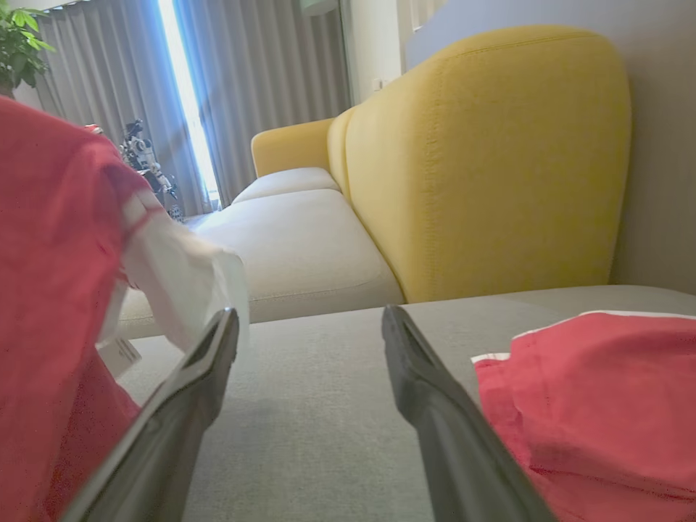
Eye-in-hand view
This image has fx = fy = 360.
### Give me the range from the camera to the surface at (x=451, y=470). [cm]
6.3

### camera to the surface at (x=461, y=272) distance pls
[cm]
57.3

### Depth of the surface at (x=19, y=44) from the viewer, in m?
2.470

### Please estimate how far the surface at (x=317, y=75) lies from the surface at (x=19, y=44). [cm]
240.6

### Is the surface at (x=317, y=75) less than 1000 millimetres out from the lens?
Nope.

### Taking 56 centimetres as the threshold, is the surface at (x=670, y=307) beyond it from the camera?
Nope.

